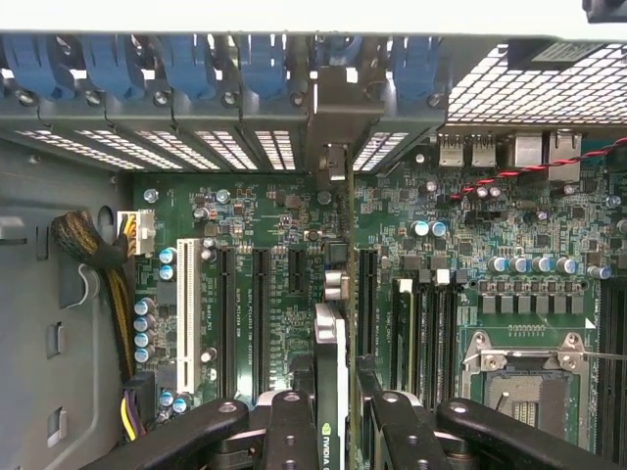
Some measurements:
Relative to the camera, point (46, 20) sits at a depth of 72 mm.
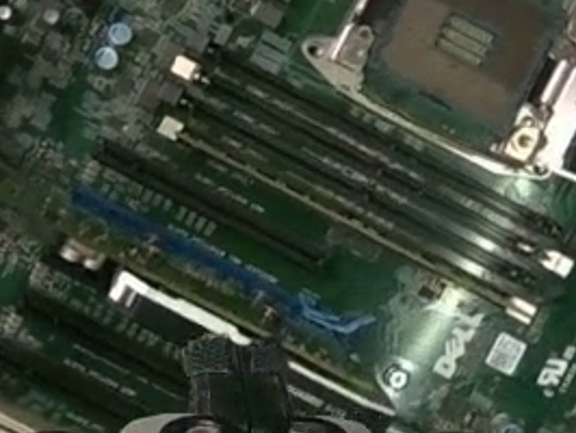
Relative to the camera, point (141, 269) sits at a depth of 237 mm.
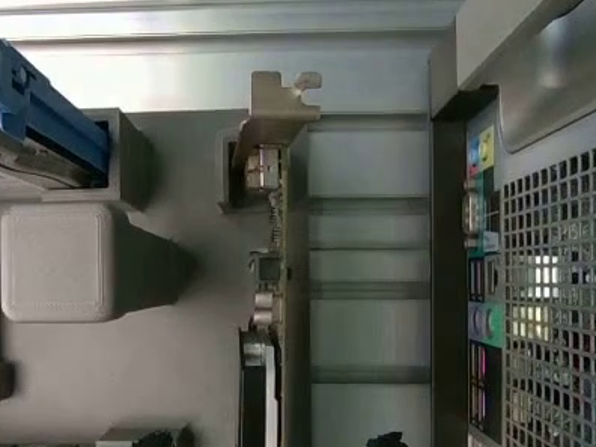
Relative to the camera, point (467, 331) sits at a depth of 262 mm.
